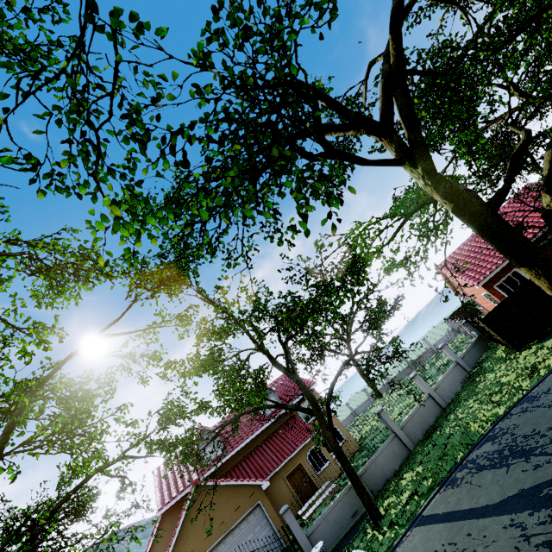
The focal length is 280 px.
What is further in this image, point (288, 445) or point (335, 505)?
point (288, 445)

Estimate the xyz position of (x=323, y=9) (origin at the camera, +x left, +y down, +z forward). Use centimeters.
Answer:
(-64, -354, 367)

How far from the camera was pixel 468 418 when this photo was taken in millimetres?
13508

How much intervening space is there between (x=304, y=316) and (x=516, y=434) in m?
8.87

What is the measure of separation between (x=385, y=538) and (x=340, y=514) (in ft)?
12.2

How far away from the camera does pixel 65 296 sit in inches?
386

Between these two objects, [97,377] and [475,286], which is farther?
[475,286]

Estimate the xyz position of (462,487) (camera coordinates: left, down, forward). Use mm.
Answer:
(-6443, 7306, 9523)

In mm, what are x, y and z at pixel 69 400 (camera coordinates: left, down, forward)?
(9741, 5877, 13016)

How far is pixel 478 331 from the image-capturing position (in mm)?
21078

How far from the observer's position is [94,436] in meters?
11.9

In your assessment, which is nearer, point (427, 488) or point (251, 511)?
point (427, 488)

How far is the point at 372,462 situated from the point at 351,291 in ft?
41.2

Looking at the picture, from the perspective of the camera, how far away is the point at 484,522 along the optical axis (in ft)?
24.8

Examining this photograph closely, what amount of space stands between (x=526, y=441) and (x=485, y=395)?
5.90m

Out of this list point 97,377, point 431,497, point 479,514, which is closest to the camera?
point 479,514

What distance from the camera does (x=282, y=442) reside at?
73.9ft

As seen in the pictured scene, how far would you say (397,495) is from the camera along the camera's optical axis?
12.0m

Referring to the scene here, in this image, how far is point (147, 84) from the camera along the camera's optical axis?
4547mm

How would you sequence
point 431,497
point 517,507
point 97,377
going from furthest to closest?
point 97,377, point 431,497, point 517,507

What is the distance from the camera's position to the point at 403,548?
9164 millimetres

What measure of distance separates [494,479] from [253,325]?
11988mm

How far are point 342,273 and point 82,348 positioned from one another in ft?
36.2
